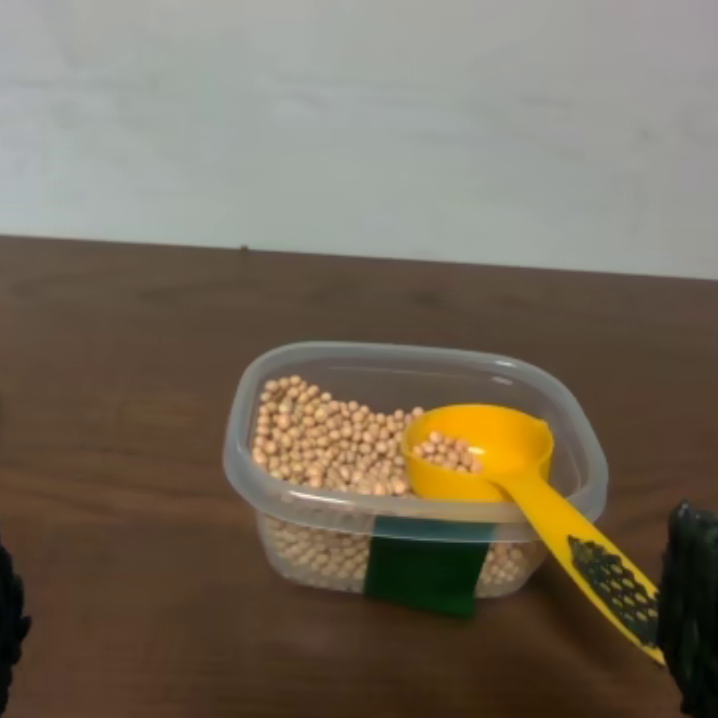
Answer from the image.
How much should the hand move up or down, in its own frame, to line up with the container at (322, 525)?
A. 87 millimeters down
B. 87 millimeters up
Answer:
A
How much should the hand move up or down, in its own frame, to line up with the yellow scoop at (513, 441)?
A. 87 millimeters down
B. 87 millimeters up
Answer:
A
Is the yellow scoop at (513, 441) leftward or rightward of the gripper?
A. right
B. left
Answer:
A
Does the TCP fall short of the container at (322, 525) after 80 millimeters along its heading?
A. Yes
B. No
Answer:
A
